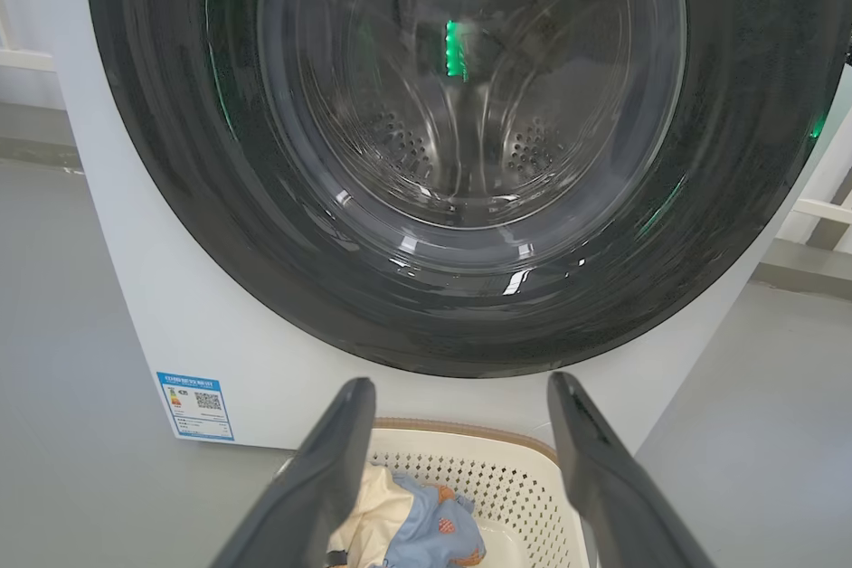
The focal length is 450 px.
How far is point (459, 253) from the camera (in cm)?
41.6
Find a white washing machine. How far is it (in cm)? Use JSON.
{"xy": [440, 192], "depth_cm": 40.1}
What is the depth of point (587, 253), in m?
0.375
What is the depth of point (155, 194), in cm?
34.7
